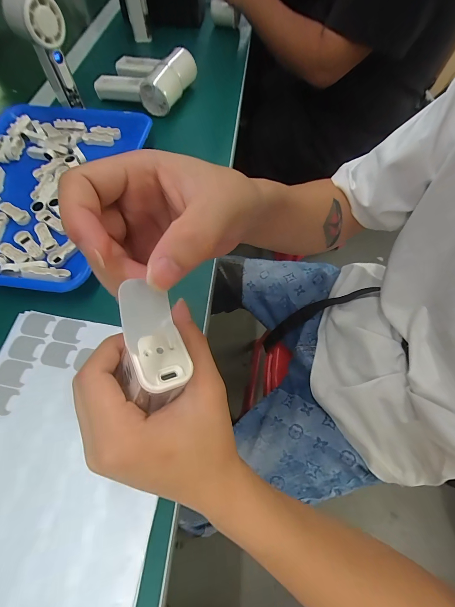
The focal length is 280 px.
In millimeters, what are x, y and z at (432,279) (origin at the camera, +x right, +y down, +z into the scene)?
(236, -28, 326)

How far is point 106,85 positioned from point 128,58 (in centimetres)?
7.8

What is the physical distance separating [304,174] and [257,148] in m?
0.177

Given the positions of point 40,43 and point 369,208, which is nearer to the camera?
point 369,208

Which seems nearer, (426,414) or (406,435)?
(426,414)

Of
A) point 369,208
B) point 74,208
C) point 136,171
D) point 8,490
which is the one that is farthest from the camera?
point 369,208

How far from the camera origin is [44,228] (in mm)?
354

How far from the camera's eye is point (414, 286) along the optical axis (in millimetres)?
347

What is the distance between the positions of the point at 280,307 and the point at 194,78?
0.470 m

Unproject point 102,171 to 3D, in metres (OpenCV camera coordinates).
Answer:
(-0.059, -0.062, 0.127)

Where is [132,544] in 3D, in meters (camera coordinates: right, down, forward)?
(-0.076, 0.191, 0.223)

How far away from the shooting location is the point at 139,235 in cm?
16.1

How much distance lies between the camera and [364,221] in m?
0.328

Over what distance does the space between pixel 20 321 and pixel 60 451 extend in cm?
14.8

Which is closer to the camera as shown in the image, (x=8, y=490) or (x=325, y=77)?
(x=8, y=490)

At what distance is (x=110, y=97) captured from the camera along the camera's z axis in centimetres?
48.7

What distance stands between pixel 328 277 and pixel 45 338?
459mm

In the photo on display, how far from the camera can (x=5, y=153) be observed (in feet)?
1.334

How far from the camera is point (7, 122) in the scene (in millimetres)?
434

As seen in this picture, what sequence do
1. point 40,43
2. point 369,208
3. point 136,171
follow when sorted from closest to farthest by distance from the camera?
point 136,171
point 369,208
point 40,43

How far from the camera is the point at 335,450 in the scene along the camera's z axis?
403mm

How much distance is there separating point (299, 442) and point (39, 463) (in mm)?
327

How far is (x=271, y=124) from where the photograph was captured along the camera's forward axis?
0.608 metres
